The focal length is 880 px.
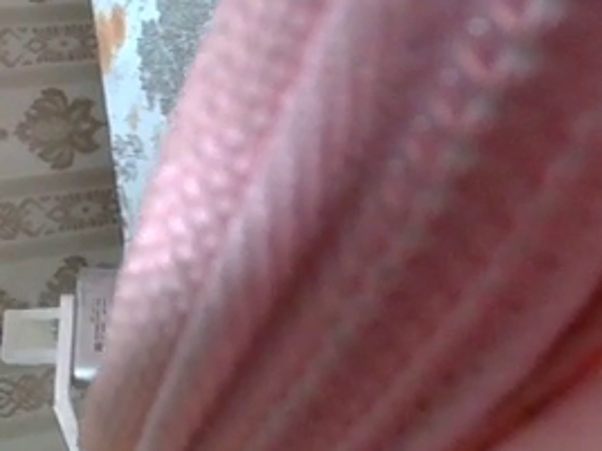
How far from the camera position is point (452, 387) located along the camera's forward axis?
0.209 feet

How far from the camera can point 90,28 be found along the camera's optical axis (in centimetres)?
72.5

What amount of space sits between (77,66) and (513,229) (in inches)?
27.64

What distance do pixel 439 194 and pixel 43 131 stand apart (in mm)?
688

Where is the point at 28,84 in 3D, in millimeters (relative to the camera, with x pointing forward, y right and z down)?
(699, -226, -117)

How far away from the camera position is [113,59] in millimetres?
613

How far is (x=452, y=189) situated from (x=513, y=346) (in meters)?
0.012

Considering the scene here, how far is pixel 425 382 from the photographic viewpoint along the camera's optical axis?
0.064 m

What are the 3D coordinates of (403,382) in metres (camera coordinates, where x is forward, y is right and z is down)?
(0.064, 0.007, 0.011)

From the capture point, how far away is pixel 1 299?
69.1 centimetres

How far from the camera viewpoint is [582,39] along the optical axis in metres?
0.056

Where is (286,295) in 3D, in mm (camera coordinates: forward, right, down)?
(61, -1, 5)

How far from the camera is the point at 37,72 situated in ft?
2.304

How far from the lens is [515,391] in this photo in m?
0.064

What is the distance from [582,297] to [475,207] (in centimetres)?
1.0

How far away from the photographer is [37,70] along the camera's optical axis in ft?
2.304

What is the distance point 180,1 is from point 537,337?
459 mm
